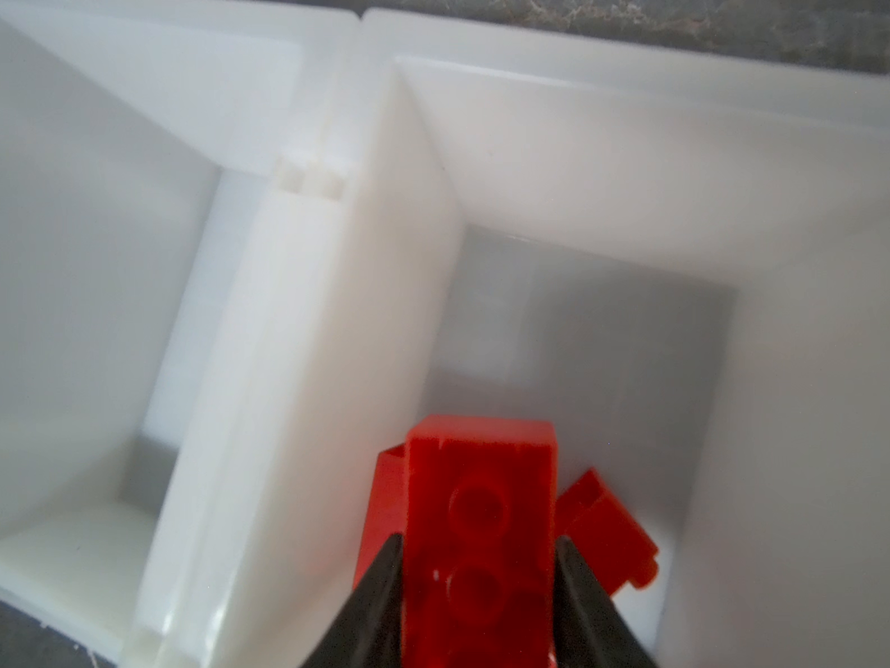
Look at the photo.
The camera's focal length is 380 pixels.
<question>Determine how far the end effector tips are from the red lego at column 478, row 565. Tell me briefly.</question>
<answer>Right now, the red lego at column 478, row 565 is 0.9 in from the gripper tips.</answer>
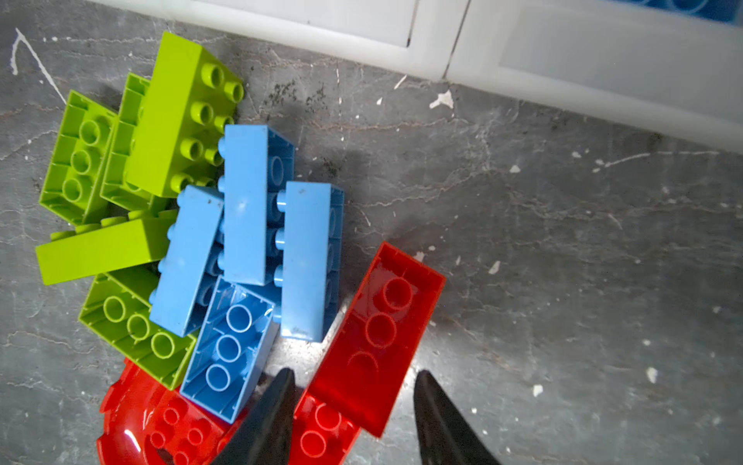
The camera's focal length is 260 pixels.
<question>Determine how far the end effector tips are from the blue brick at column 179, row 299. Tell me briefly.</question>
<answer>Right now, the blue brick at column 179, row 299 is 3.4 in from the gripper tips.</answer>
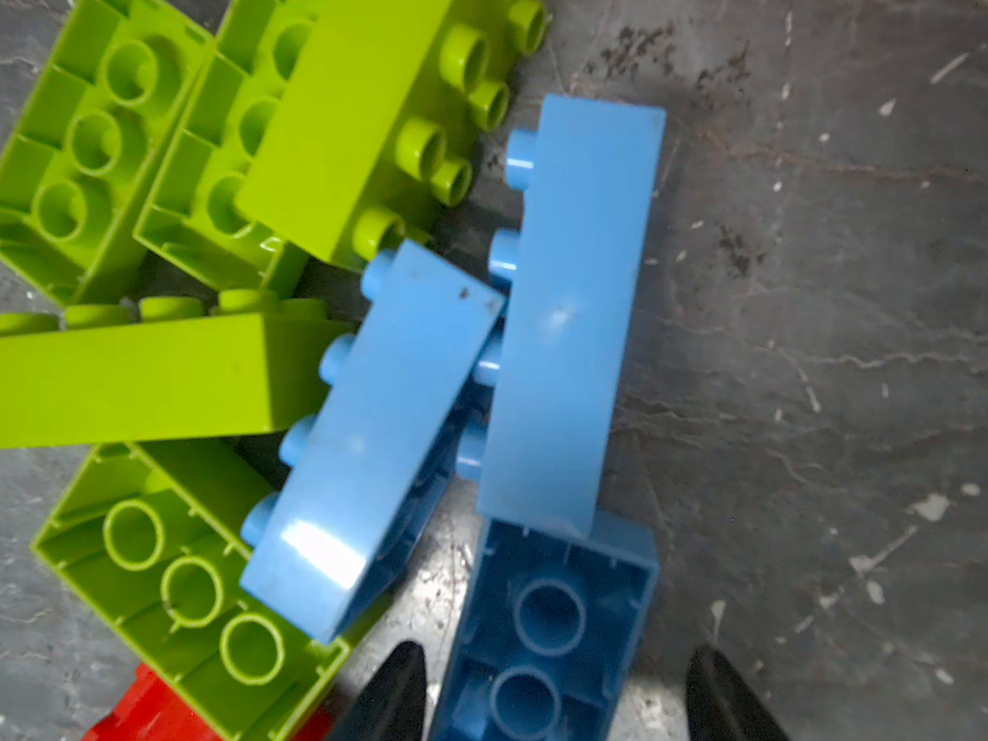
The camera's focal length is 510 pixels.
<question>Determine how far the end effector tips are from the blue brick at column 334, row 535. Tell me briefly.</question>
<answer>Right now, the blue brick at column 334, row 535 is 1.8 in from the gripper tips.</answer>
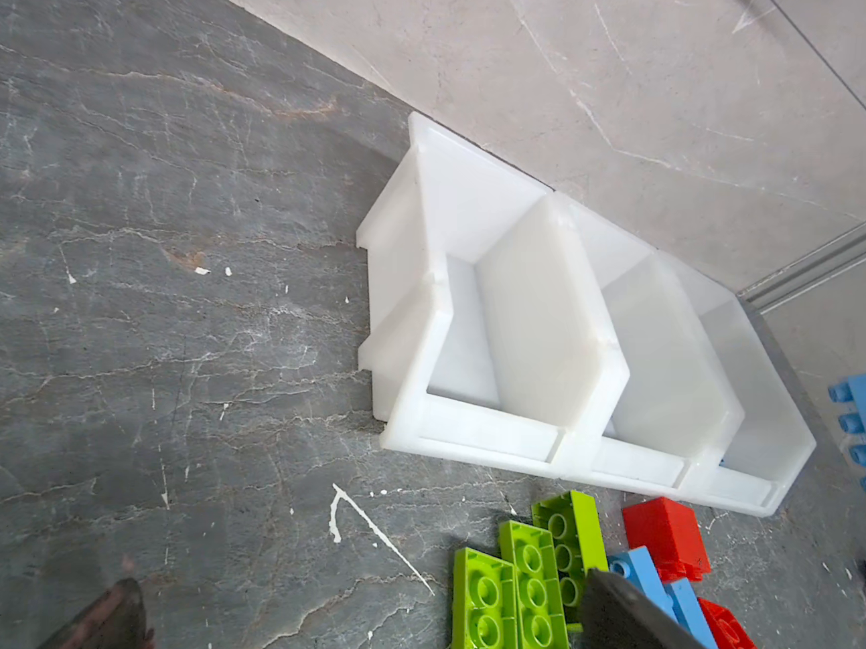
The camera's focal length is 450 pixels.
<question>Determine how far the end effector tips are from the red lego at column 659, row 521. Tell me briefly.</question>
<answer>Right now, the red lego at column 659, row 521 is 11.0 in from the gripper tips.</answer>
